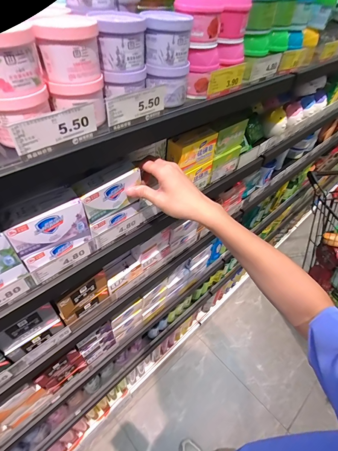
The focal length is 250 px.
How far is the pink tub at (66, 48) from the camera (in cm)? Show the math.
Edge pixels: (70, 13), (70, 84)
Real size ≈ 7.6 cm
Size in the image = 84 − 13 = 71 px
Depth = focal length × real size ÷ size in the image = 250 × 7.6 ÷ 71 = 26.8 cm
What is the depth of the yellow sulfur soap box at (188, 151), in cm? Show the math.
Edge pixels: (165, 158), (217, 139)
Real size ≈ 10.8 cm
Size in the image = √((217 − 165)² + (158 − 139)²) = 55 px
Depth = focal length × real size ÷ size in the image = 250 × 10.8 ÷ 55 = 49.1 cm
